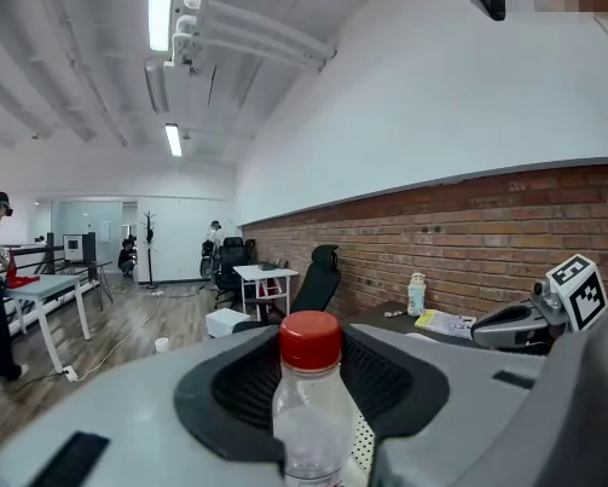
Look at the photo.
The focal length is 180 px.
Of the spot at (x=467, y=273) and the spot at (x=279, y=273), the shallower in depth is the spot at (x=467, y=273).
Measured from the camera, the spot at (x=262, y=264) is 7 feet away.
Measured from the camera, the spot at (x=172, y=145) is 9 feet away.
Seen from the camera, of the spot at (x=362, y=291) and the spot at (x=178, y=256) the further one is the spot at (x=178, y=256).
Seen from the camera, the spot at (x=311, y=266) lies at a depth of 5 feet.
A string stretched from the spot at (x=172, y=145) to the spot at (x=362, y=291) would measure 13 feet.
